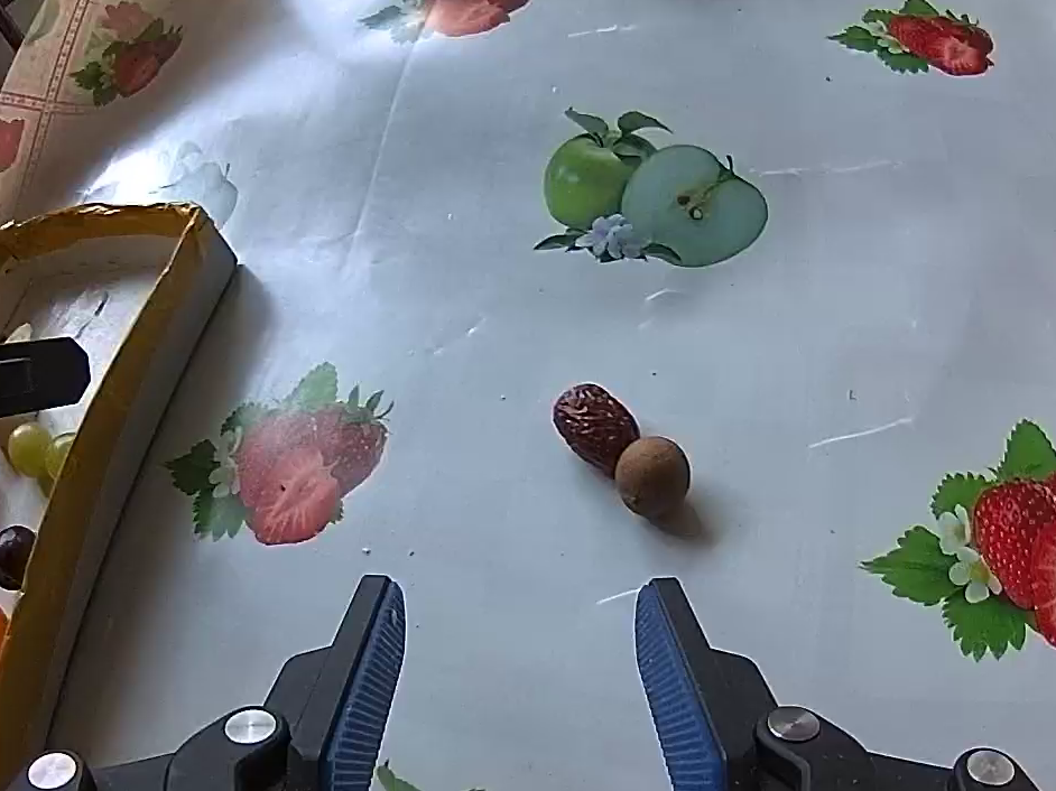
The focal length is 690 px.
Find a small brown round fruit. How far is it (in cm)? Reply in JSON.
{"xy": [649, 473], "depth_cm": 18.8}
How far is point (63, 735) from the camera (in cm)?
19.9
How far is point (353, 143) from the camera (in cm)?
31.1
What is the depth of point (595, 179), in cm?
26.9
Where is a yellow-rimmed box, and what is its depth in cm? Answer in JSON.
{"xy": [132, 280], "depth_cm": 31.9}
